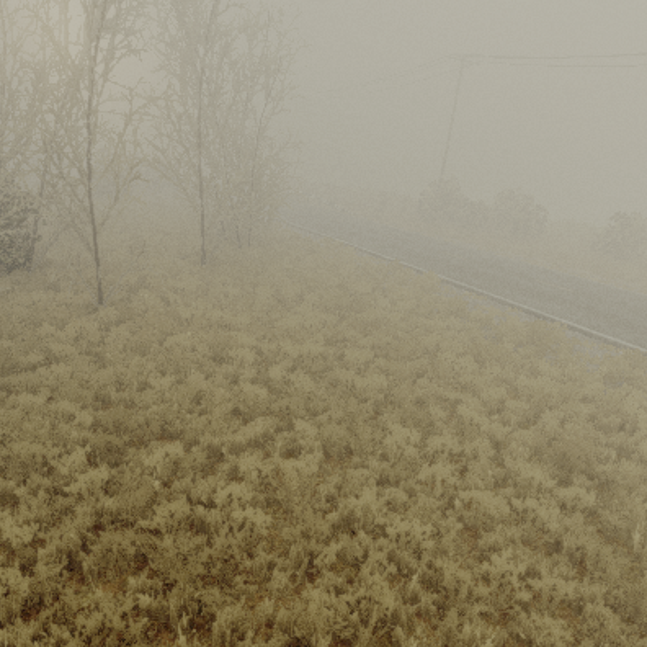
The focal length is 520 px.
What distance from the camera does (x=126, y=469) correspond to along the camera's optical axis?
7.59 m

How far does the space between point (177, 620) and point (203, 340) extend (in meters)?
7.50

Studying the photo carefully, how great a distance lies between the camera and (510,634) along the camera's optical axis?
5.75m

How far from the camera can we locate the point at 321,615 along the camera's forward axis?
214 inches

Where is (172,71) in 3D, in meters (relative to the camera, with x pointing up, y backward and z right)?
(10.45, -21.43, -6.28)

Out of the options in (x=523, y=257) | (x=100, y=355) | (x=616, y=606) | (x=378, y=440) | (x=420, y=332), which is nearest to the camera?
(x=616, y=606)

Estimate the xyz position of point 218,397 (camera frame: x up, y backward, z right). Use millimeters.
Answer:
(-1352, -9490, -1933)

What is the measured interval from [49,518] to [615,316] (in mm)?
17517

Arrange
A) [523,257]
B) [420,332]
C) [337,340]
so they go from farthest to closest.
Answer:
[523,257] > [420,332] > [337,340]

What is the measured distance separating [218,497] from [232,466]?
0.84 m

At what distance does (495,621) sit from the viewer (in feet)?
19.5

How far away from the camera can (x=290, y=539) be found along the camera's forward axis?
6.35m

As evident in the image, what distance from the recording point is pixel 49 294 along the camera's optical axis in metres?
14.6

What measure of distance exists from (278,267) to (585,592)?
1573cm

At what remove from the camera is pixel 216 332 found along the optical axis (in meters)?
13.1

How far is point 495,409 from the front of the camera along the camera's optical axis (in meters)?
10.6

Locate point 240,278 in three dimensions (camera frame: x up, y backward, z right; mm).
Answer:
(1586, -18333, -2931)

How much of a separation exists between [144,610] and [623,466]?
7235mm

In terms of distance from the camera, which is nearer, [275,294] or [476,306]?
[275,294]

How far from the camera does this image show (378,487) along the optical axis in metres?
7.76

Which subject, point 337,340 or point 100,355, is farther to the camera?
point 337,340

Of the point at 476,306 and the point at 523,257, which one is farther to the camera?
the point at 523,257

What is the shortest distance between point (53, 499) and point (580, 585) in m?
6.70
